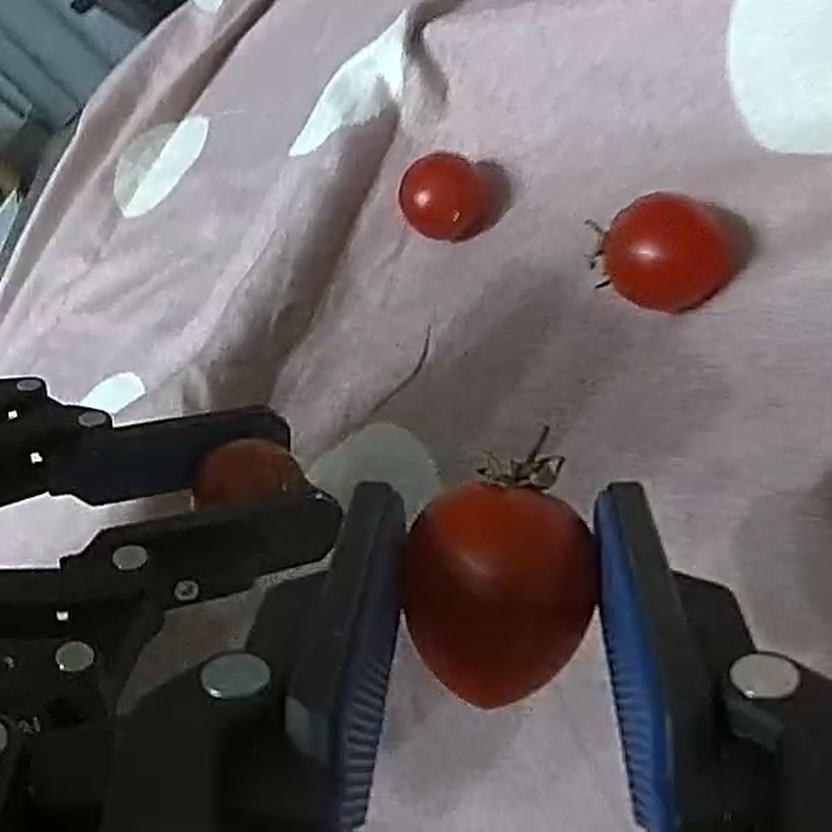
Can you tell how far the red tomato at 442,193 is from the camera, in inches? 10.8 inches.
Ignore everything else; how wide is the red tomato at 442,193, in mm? 29 millimetres.
